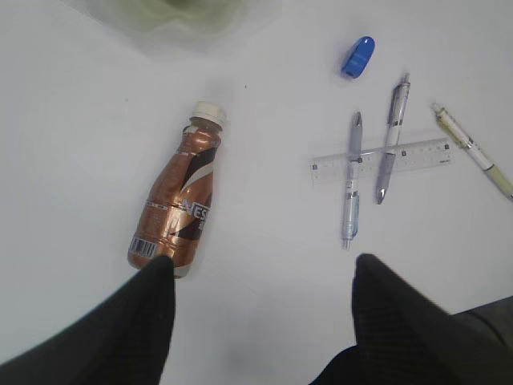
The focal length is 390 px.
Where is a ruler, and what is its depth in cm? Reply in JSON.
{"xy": [418, 156], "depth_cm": 43.0}
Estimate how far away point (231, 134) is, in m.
0.414
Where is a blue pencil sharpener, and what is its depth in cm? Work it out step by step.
Position in the image: (357, 58)
Edges: (350, 52), (367, 62)
Span in pixels = √((367 - 350)² + (62 - 52)²) = 20 px
Physical span ≈ 2.1 cm
Distance from the camera = focal length × physical span / span in pixels = 390 × 2.1 / 20 = 41.0 cm
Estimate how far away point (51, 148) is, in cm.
38.9
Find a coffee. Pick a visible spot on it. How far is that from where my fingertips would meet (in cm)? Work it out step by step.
Where the fingertips would meet: pixel (264, 284), depth ≈ 12.0 cm
Coffee: pixel (179, 201), depth ≈ 34.5 cm
Ahead = object depth - fingertip depth = 34.5 - 12.0 = 22.5 cm
Right of the fingertips ≈ -7.0 cm
Down from the fingertips ≈ -1.3 cm
Total distance = √(ahead² + right² + down²) = √(22.5² + (-7.0)² + (-1.3)²) = 23.6 cm
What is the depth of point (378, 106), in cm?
43.7
